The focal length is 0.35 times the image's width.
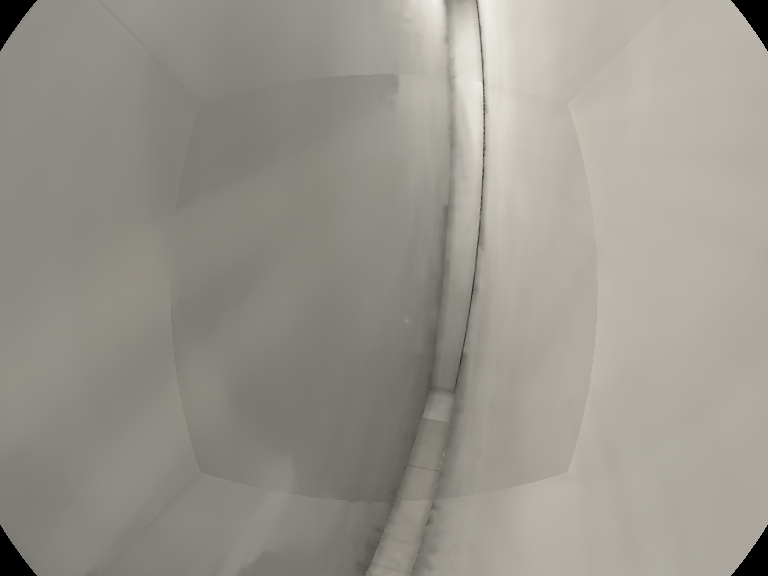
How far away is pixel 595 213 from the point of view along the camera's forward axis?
98 millimetres

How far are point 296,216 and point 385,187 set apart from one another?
208mm

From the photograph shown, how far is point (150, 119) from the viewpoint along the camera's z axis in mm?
65

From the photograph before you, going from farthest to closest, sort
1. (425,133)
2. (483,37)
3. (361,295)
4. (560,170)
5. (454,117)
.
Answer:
1. (454,117)
2. (483,37)
3. (425,133)
4. (361,295)
5. (560,170)

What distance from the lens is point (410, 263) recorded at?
0.58 m

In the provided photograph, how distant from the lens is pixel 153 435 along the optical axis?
0.265ft

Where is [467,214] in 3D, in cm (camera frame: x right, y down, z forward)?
(43.6, -38.4, 134.1)

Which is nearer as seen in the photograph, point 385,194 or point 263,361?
point 263,361

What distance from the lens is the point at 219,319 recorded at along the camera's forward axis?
0.13 metres

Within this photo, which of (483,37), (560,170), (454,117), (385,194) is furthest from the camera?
(454,117)

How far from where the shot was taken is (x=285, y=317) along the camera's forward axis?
18.5 cm

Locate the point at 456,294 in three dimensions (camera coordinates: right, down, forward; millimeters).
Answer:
(416, 37, 1523)

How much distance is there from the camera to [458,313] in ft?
5.12

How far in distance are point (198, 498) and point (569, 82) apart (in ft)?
1.10

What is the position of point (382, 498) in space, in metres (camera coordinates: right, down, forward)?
(-0.005, 0.673, 0.688)

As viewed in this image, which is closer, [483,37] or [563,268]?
[563,268]

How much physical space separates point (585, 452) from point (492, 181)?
79.7cm

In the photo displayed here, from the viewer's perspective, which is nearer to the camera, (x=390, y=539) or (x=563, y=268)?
(x=563, y=268)

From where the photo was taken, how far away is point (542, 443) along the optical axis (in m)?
0.12

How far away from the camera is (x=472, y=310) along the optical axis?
1.30 metres

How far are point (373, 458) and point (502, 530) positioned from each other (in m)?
0.43

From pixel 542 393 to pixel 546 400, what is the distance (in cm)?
1.0

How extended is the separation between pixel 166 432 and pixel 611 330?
201 millimetres
